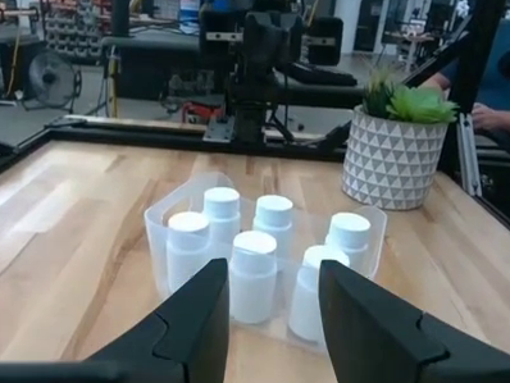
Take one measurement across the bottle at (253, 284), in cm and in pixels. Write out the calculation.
Real size: about 8.0 cm
Edges: (253, 231), (253, 323)
Apparent size = 323 - 231 = 92 px
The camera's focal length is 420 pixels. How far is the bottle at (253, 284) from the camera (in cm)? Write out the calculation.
Depth = focal length * real size / apparent size = 420 * 8.0 / 92 = 36.5 cm
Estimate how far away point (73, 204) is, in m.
0.562
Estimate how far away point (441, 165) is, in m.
0.770
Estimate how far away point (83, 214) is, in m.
0.537
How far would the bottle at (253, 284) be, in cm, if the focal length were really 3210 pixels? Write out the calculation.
Depth = focal length * real size / apparent size = 3210 * 8.0 / 92 = 279.1 cm
